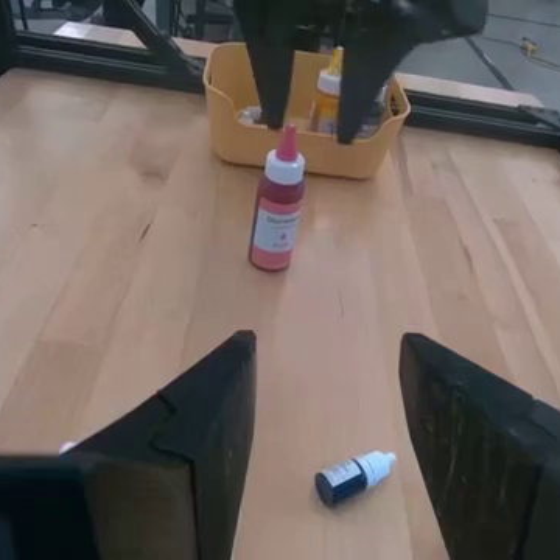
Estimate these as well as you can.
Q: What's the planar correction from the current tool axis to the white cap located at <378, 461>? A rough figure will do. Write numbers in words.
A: Forty-three millimetres to the right, one hundred thirty-nine millimetres down
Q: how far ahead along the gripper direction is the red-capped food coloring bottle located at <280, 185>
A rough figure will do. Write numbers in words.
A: Two hundred sixty-five millimetres
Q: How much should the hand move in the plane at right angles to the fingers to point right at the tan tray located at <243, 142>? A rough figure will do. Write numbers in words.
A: Fifty millimetres to the left, six millimetres up
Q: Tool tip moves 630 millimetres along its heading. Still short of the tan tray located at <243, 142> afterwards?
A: No
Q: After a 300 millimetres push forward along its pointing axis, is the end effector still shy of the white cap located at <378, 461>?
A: No
